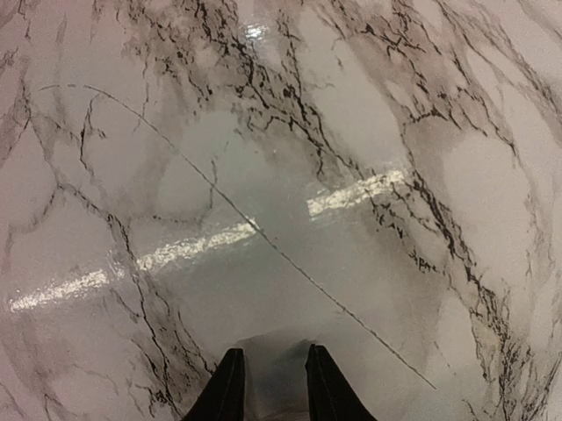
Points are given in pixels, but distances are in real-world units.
What's the as-the-crow-flies distance from the spot at (x=449, y=377) to the spot at (x=464, y=358)? Tell me briefly.

Approximately 1.0 cm.

Range to the spot at (x=41, y=400)? Tell me briefly.

I'd say 9.6 cm.

In three-dimensional space, how far apart are the spot at (x=41, y=400) and the spot at (x=461, y=85)? Tell me briefly.

Just about 23.7 cm.

Say the depth of the spot at (x=449, y=377). Tell me briefly.

The depth is 9.3 cm.

Let me know the depth of the spot at (x=450, y=311). Tell me briefly.

Approximately 9.4 cm.

